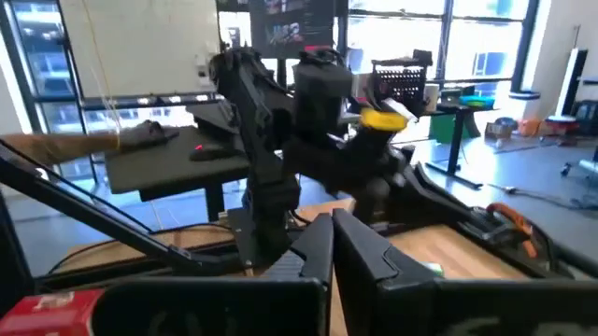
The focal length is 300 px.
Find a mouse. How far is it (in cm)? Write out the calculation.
Location: (210, 152)
Opposite edges: (190, 154), (231, 149)
Size in pixels = √((231 - 190)² + (154 - 149)²) = 41 px
Physical size ≈ 11.4 cm
Distance = focal length × physical size / size in pixels = 300 × 11.4 / 41 = 83.4 cm
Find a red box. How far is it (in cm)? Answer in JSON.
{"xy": [52, 314], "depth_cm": 26.3}
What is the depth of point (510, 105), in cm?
470.1
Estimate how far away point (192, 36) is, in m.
2.601
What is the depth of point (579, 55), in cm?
390.5
